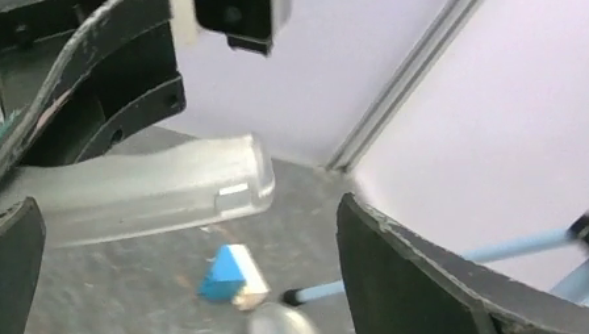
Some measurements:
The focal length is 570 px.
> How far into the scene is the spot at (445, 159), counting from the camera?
87.1 centimetres.
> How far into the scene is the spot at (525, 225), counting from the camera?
75.2 centimetres.
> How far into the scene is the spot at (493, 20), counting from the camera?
85.3 centimetres.
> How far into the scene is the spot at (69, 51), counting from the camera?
20.0 centimetres.
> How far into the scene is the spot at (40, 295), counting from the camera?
48.2 centimetres.
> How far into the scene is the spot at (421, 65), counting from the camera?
93.3 centimetres.
